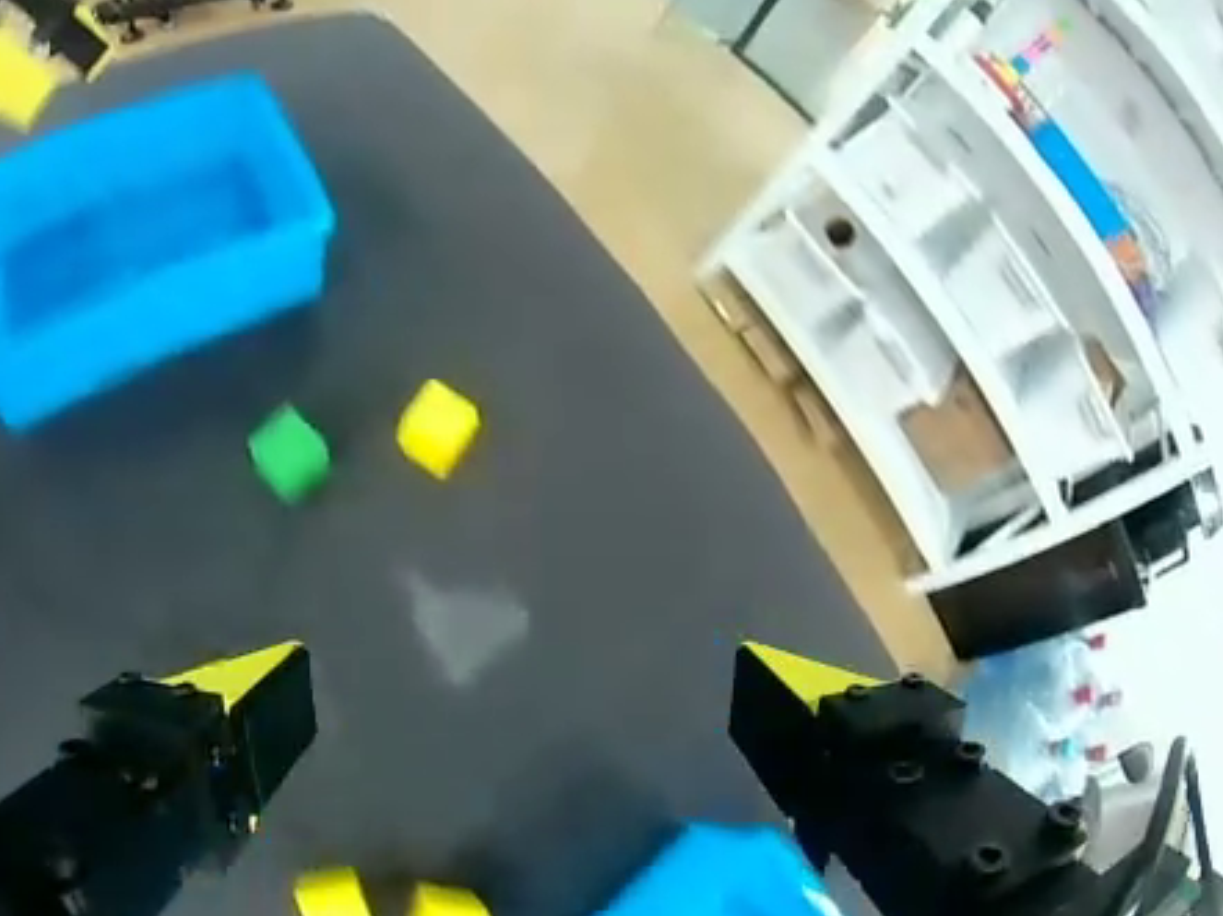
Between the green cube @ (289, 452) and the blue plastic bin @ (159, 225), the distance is 8.5 in.
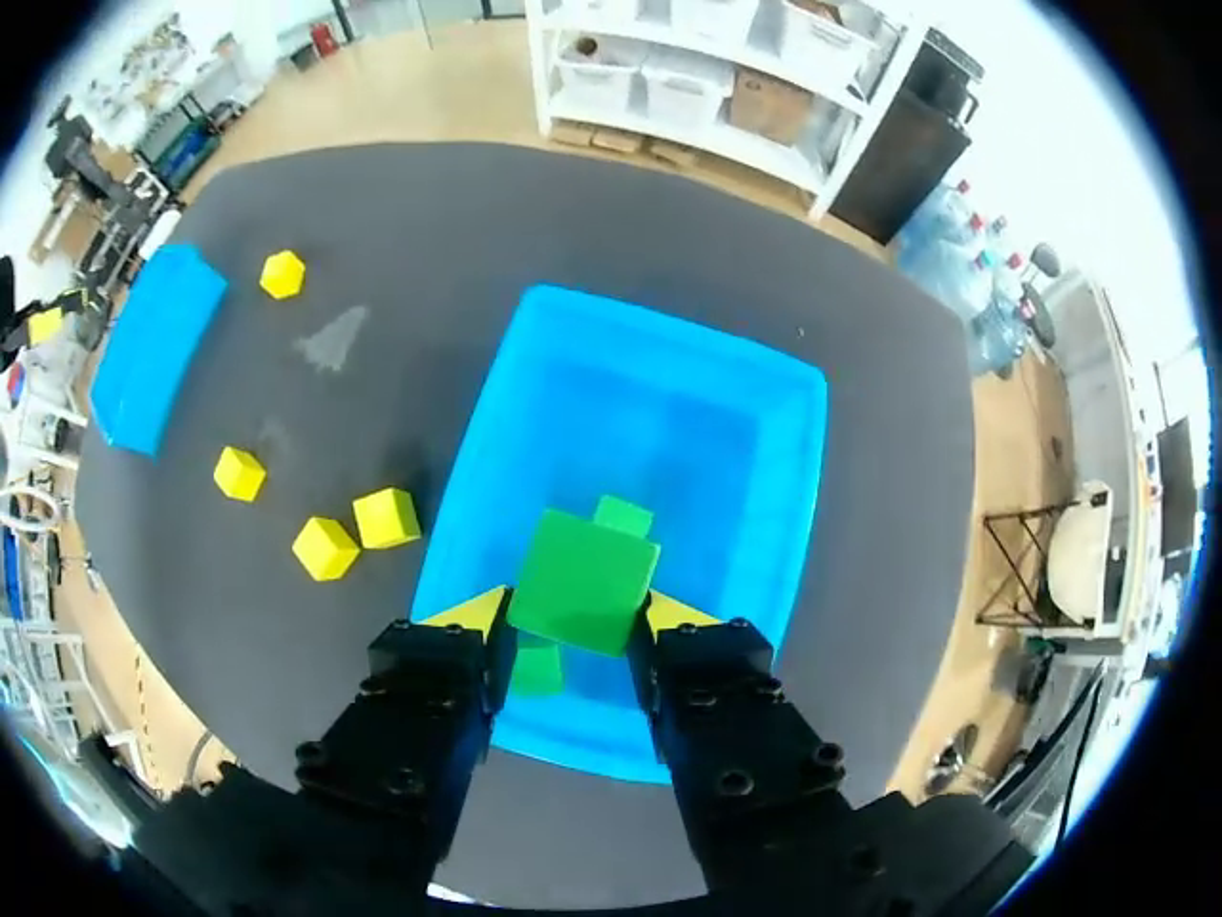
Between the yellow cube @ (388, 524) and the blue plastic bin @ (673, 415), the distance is 7.3 in.
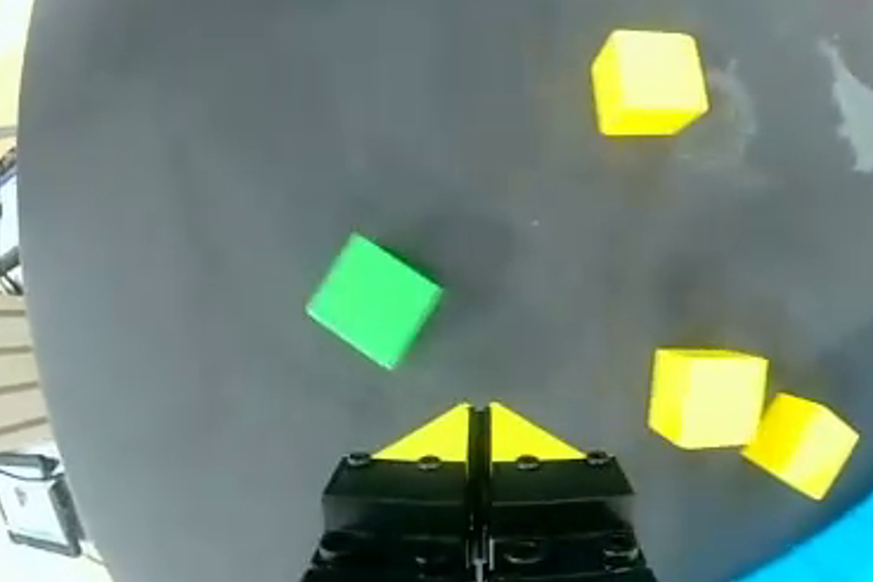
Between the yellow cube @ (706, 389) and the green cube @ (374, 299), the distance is 4.2 in.
